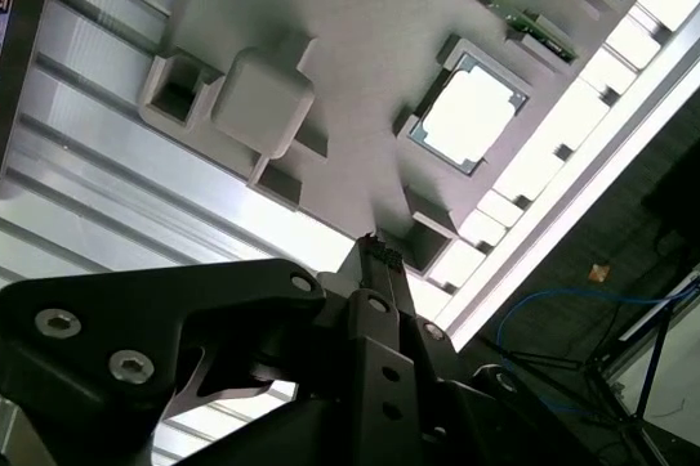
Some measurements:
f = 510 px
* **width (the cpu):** 4cm
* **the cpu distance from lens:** 29cm
